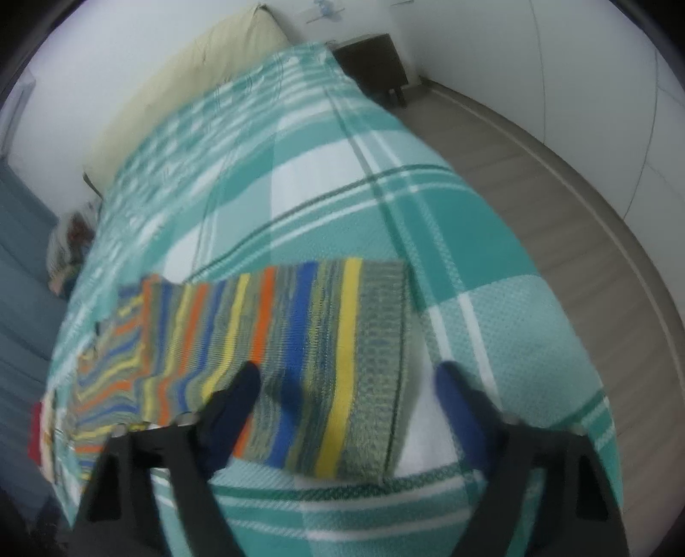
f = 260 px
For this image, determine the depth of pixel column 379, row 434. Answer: 3.9 in
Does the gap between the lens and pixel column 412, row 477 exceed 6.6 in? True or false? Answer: false
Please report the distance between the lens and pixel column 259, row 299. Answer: 6.2 in
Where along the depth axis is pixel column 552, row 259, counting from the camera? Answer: 21.0 in
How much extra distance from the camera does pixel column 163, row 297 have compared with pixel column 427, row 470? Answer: 4.7 in
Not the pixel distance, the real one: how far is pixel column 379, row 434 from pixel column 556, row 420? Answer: 3.0 in
